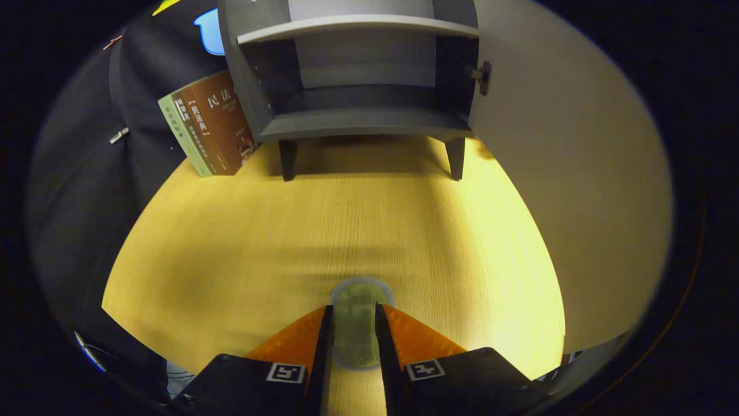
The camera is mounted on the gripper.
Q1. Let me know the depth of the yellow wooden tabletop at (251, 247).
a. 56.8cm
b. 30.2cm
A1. b

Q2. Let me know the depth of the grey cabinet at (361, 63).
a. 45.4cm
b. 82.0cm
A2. a

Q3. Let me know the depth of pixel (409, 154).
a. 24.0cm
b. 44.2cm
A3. b

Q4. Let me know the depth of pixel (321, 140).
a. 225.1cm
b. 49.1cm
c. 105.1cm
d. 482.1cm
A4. b

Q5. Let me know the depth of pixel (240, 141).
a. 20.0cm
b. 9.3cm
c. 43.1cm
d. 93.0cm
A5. c

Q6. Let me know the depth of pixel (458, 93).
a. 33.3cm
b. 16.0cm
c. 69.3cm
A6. a

